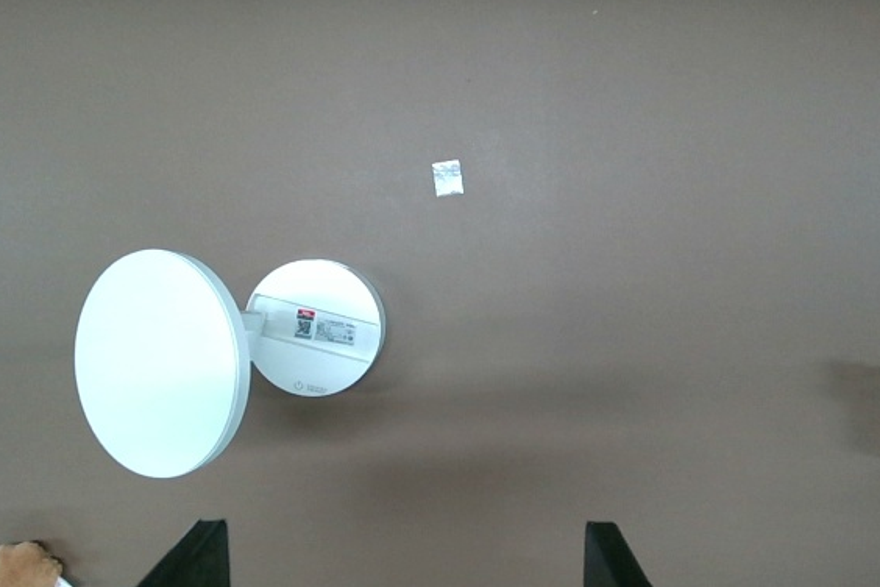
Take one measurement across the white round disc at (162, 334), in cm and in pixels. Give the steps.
Real size ≈ 11.7 cm
Endpoints: (162, 250), (162, 476)
Size in pixels = 476 - 250 = 226 px
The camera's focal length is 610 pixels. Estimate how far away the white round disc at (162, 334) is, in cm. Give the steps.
Distance from the camera = focal length × real size / size in pixels = 610 × 11.7 / 226 = 31.6 cm
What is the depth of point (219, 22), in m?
0.534
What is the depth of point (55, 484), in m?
0.565
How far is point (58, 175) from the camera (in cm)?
54.5
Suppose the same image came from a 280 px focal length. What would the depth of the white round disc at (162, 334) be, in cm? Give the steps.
Distance from the camera = focal length × real size / size in pixels = 280 × 11.7 / 226 = 14.5 cm
